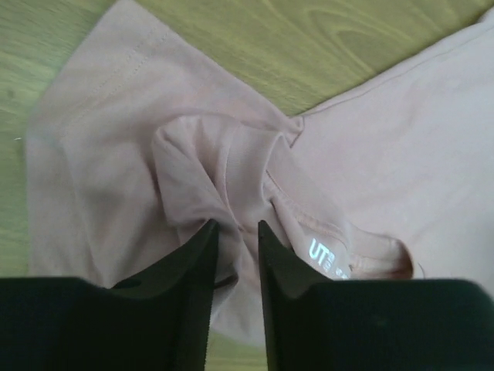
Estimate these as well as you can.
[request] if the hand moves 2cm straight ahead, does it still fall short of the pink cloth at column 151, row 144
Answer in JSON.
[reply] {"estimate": true}
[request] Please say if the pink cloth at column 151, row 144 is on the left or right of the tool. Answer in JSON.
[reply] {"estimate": "left"}
